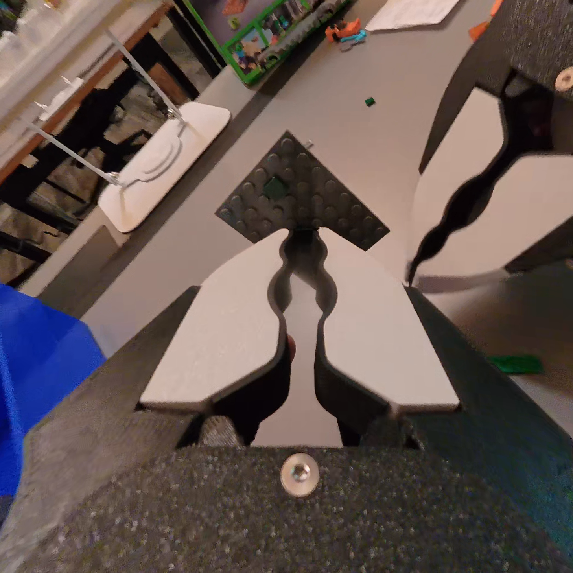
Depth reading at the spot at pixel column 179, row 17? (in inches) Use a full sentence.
The depth of the spot at pixel column 179, row 17 is 60.9 inches.
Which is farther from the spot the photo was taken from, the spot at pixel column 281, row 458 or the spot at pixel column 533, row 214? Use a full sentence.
Given the spot at pixel column 281, row 458 and the spot at pixel column 533, row 214, the farther one from the lens is the spot at pixel column 533, row 214.
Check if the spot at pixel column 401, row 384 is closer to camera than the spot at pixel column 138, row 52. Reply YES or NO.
YES
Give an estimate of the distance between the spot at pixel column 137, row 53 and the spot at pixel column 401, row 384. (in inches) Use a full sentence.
The spot at pixel column 401, row 384 lies at a distance from the spot at pixel column 137, row 53 of about 69.2 inches.
